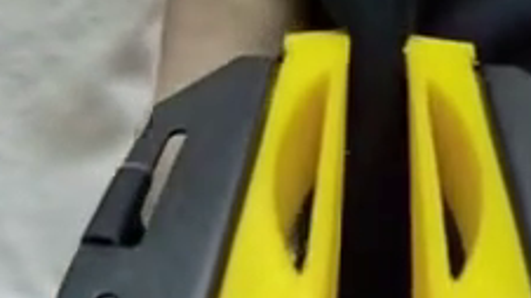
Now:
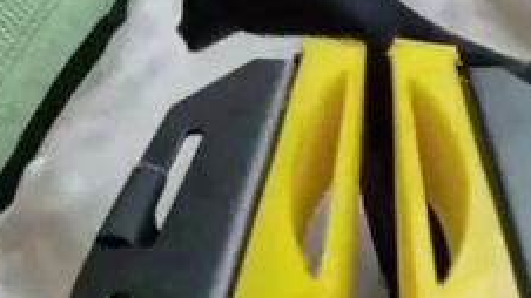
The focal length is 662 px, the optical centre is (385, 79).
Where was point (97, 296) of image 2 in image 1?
on the gripper
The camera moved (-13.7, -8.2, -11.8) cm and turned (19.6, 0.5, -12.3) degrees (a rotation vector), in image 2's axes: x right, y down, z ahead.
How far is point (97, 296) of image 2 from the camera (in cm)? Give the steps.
In image 1: it moves with the camera, so can't triangulate
Depth ≈ 7.4 cm
